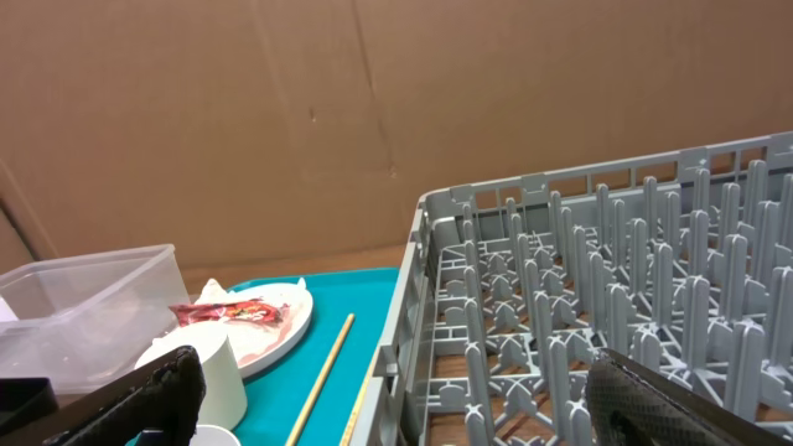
The left-right offset of the white cup seen at (x=205, y=335) with respect to the end effector is seventeen centimetres to the left.
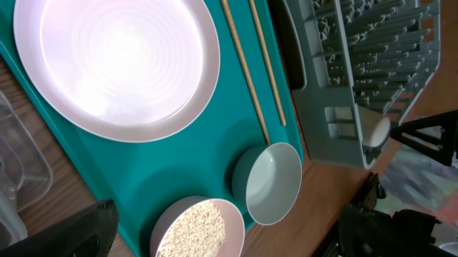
The left-right offset of the small white bowl seen at (x=268, y=172) with respect to the end effector is six centimetres to the right.
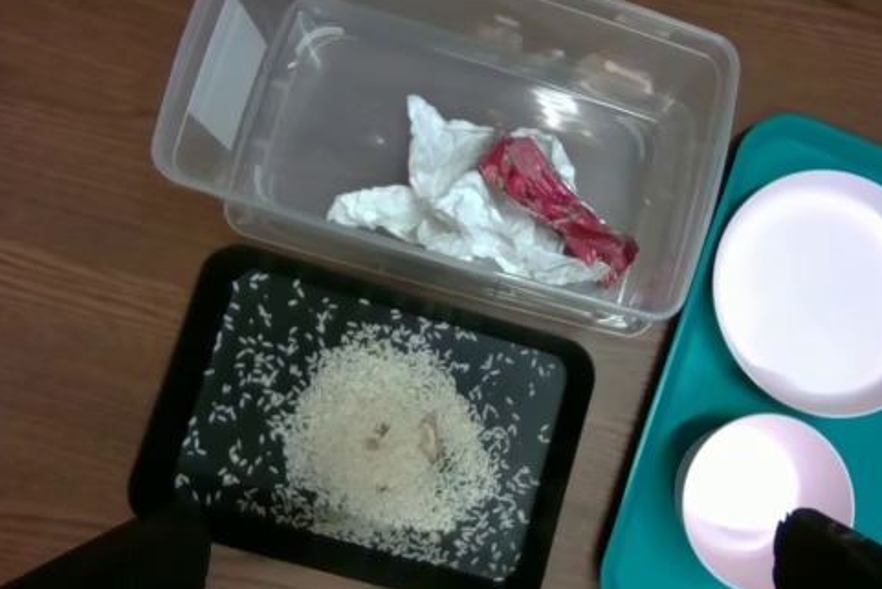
The left-right offset of the small white bowl seen at (x=763, y=468) with respect to the end effector is twenty centimetres to the right.
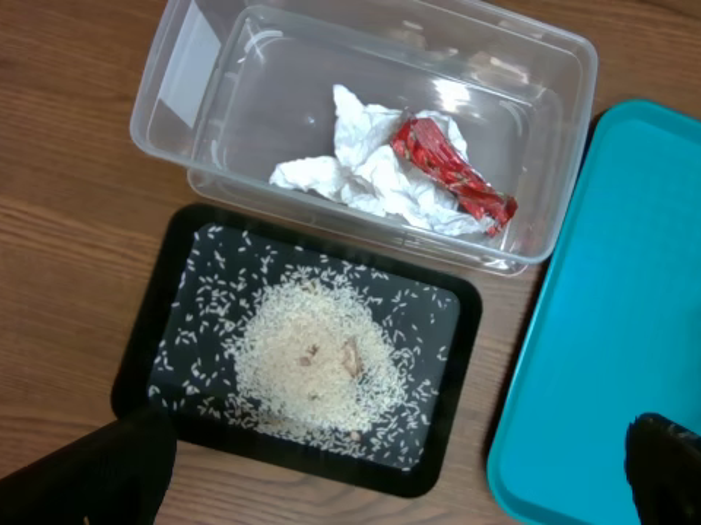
The left-right offset of the black tray seen at (x=433, y=306) with respect to the end effector is three centimetres to the right.
